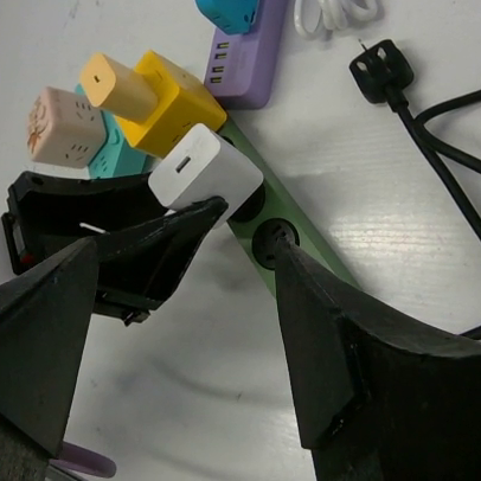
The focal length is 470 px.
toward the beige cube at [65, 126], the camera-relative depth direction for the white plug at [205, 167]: farther
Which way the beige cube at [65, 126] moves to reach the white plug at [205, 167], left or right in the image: right.
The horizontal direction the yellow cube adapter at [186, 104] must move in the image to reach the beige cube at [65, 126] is left.
